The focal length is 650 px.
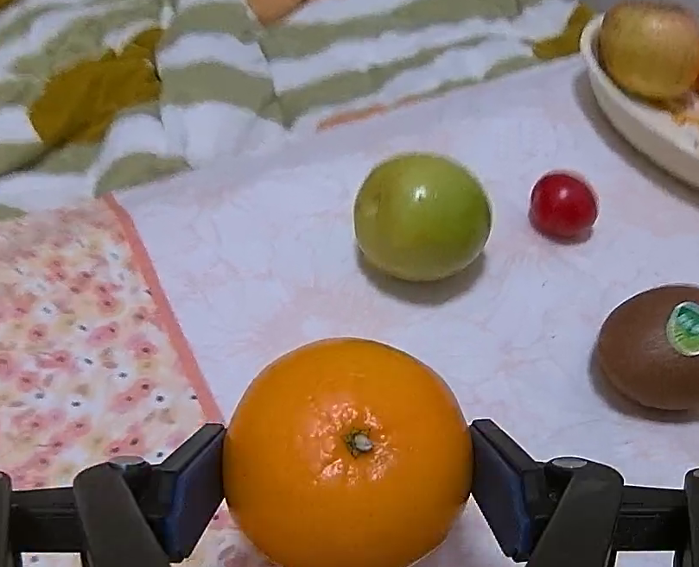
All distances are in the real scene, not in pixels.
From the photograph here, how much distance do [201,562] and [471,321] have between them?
14.2 cm

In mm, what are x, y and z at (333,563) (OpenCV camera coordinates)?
(-3, 57, 124)

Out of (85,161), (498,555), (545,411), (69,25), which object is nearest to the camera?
(498,555)

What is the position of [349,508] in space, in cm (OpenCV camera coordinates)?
(0.0, 4.4, 12.1)

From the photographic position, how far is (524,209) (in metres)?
0.310

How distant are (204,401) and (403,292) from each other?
94 millimetres

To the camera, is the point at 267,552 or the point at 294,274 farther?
the point at 294,274

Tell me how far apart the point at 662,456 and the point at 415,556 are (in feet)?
0.478

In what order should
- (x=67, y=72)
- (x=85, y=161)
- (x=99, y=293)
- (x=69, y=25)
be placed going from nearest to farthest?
(x=99, y=293), (x=85, y=161), (x=67, y=72), (x=69, y=25)

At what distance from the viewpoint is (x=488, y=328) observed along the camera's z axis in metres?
0.261

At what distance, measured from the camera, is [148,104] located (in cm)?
59.2

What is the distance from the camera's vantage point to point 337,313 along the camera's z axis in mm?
262

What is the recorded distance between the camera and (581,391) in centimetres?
24.3

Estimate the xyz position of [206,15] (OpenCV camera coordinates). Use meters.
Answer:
(-0.167, -0.313, 0.702)

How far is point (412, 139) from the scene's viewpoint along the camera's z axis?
0.343m

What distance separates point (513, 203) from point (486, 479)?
0.207 m

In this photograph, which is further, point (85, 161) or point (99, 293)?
point (85, 161)

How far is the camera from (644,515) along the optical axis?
0.311ft

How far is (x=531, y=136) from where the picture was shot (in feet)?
1.151

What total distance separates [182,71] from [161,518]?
58.4 cm

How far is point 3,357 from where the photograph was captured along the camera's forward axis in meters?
0.234

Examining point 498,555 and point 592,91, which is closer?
point 498,555

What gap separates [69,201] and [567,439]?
1.598 ft
